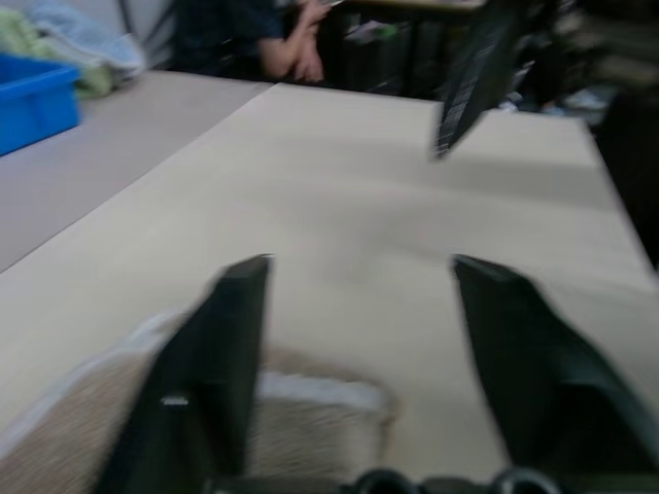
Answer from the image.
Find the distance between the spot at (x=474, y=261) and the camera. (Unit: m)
0.098
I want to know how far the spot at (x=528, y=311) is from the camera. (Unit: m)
0.075
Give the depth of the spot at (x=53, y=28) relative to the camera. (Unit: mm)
483
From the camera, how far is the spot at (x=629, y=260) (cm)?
26.2
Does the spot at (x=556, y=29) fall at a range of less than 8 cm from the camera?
no
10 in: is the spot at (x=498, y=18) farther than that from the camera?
no
